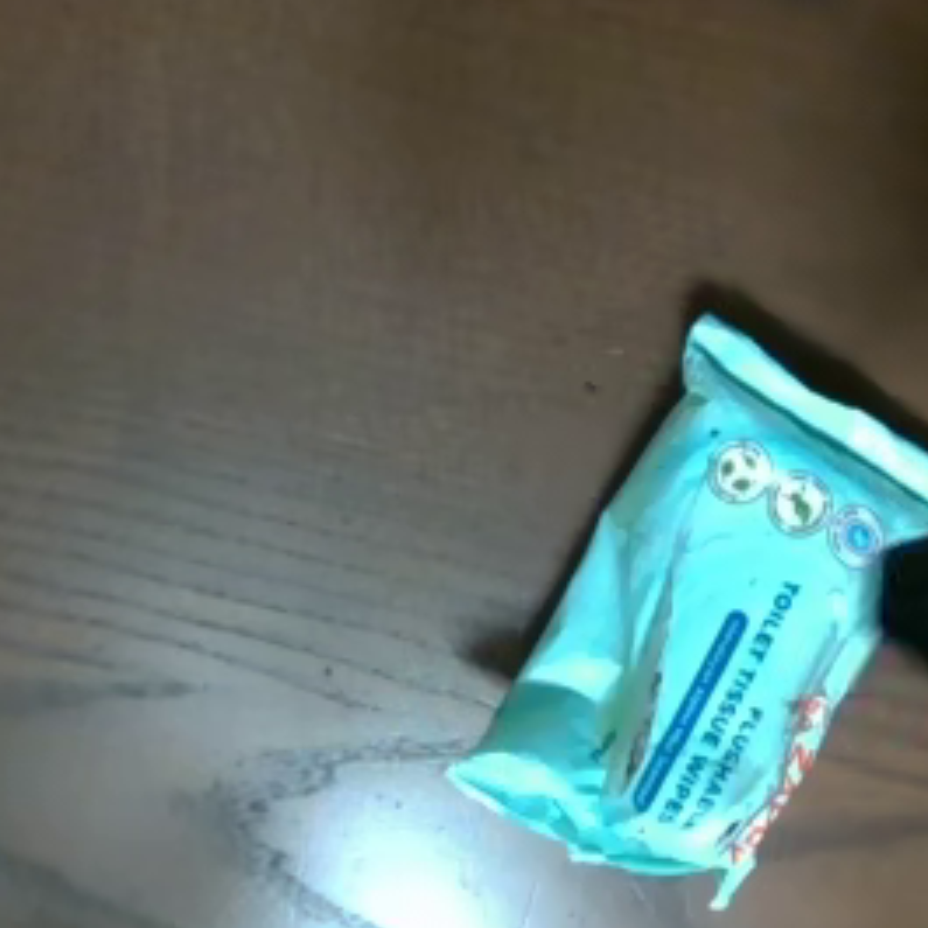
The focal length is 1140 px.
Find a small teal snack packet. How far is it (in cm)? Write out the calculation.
Location: (716, 604)
Endpoints: (572, 851), (852, 407)
Apparent span = √((852 − 572)² + (851 − 407)²) = 525 px
True span ≈ 12.0 cm
Depth = focal length × true span ÷ apparent span = 1140 × 12.0 ÷ 525 = 26.1 cm
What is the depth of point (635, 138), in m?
0.255
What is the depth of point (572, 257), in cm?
26.1
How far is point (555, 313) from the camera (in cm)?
26.4
